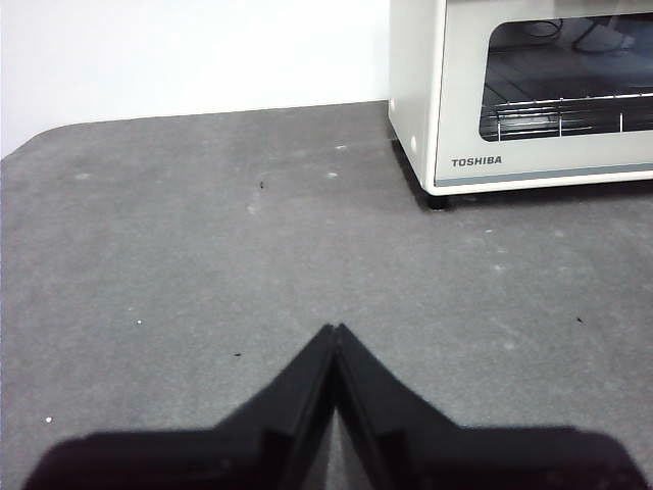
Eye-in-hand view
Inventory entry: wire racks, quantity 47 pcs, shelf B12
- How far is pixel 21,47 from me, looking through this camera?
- 24.7 inches.
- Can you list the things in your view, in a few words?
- Toaster oven, dark grey surface, white wall, gripper fingers
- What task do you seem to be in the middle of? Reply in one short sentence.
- No task is clearly under way; the gripper is just facing a mostly bare surface with a toaster oven on it.
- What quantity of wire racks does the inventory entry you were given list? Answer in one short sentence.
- The entry lists 47 pcs of wire racks.
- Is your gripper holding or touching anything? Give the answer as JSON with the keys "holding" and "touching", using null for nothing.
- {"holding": null, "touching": null}
